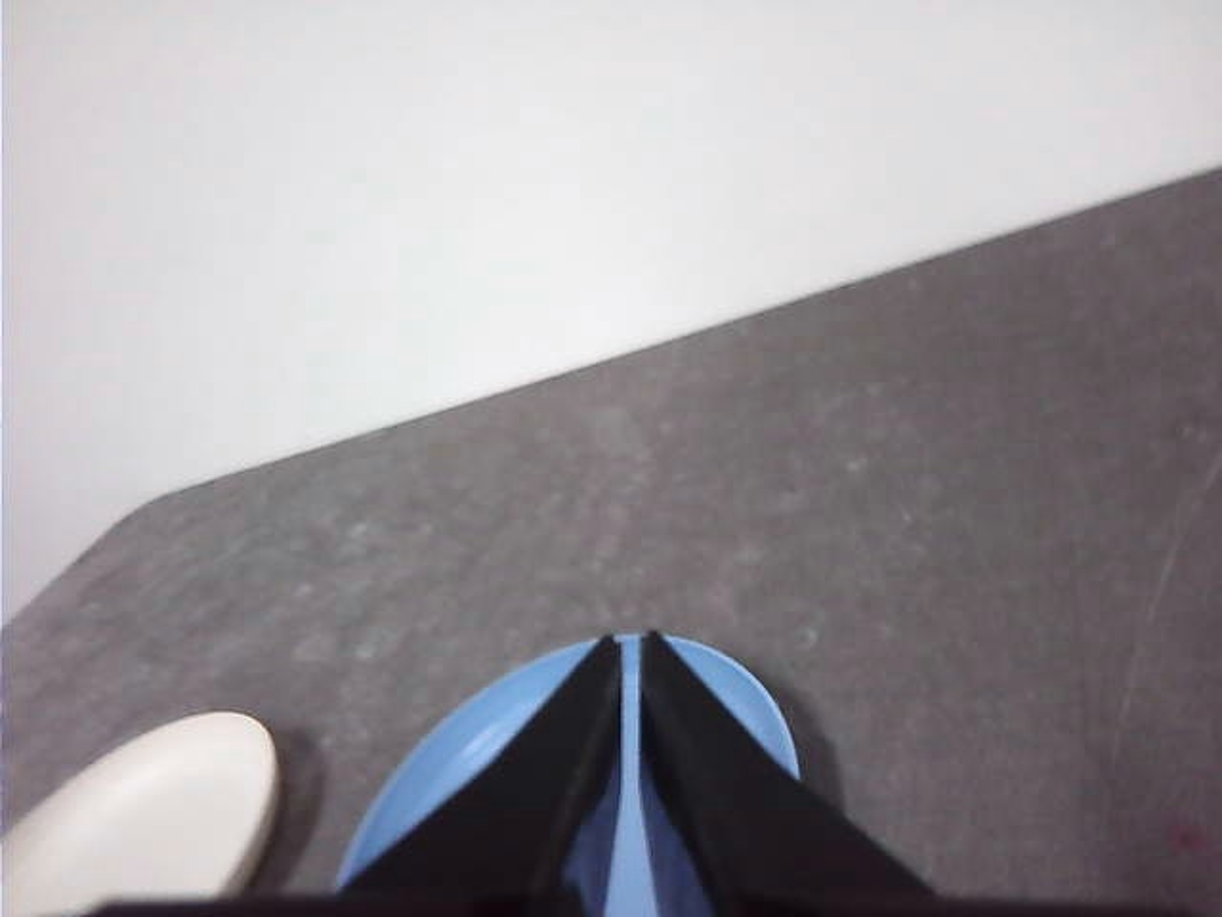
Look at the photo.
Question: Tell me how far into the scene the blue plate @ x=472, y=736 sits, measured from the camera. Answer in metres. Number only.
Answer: 0.420

